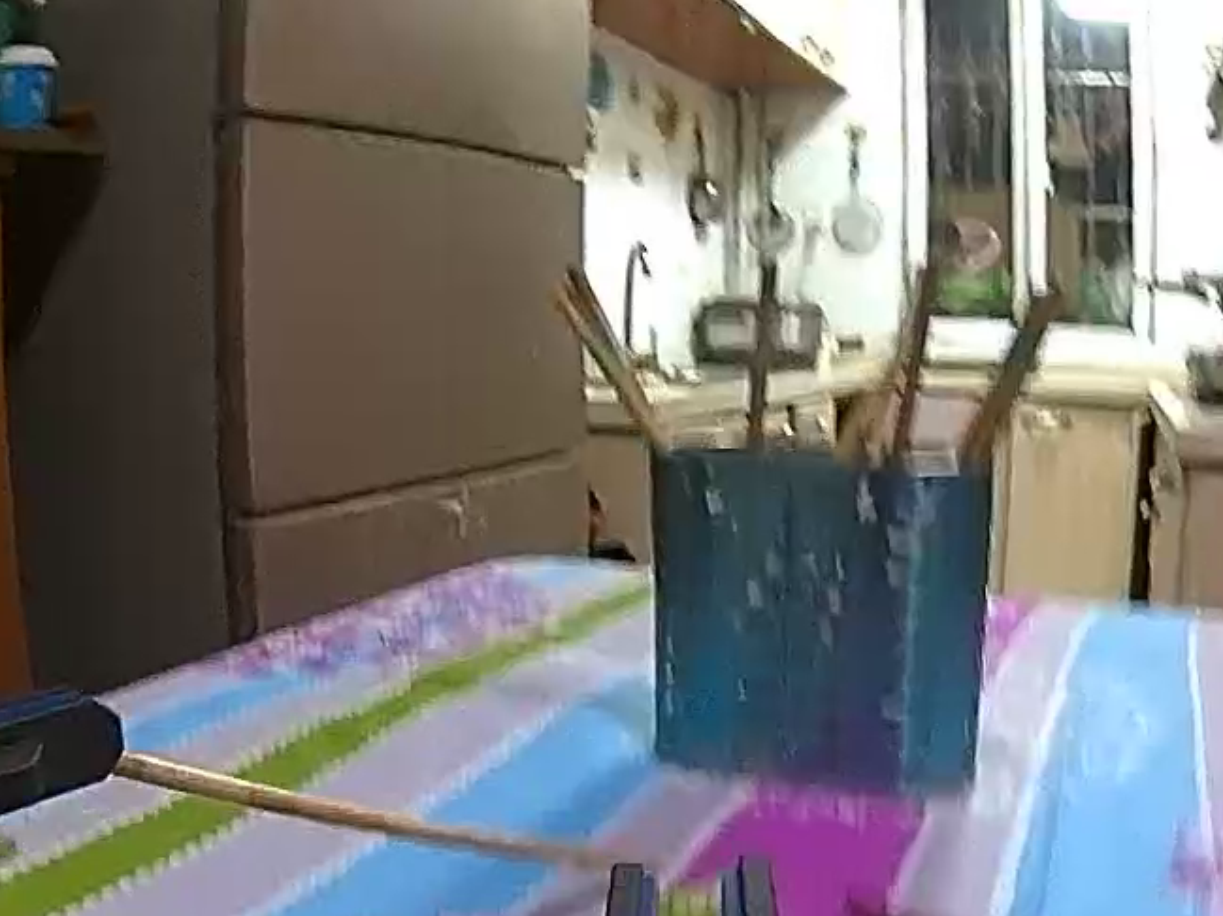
**Question:** Is the blue holder at pixel (816,590) narrow enough for a 0.06m grip? Reply YES or NO.
**Answer:** NO

**Question:** In which direction, left or right, would the blue holder at pixel (816,590) need to slide to be horizontally centred in this wrist-camera image?
**Answer:** left

